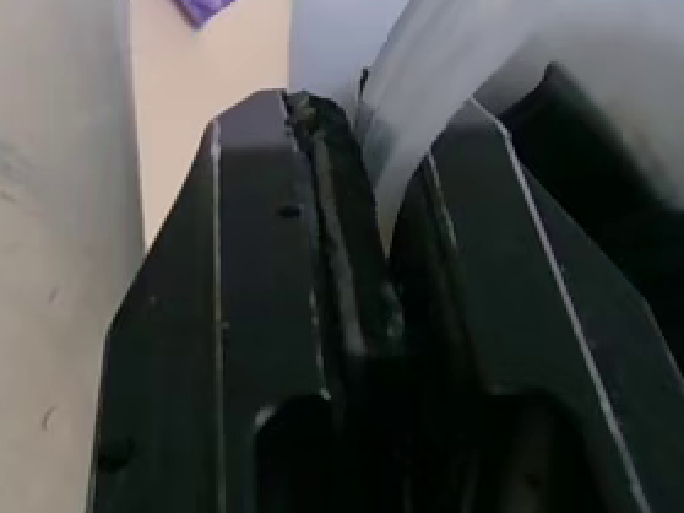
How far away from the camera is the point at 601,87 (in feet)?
2.732

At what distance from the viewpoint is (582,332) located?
63 millimetres

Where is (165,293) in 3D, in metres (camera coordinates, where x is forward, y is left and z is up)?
(0.062, 0.012, -0.002)

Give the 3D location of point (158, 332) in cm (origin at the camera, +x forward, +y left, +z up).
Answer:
(6.1, 1.2, -0.5)

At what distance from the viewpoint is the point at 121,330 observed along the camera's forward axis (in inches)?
2.41

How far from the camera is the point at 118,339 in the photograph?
0.061 m

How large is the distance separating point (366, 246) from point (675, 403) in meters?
0.022

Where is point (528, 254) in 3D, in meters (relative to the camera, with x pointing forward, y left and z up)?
(0.065, -0.012, 0.000)

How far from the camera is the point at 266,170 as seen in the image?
6.9 cm

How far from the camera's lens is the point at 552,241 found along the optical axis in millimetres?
66

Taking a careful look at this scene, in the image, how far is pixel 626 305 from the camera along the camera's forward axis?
6.5 centimetres

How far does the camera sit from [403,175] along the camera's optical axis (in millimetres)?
71

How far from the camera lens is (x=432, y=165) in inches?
2.73
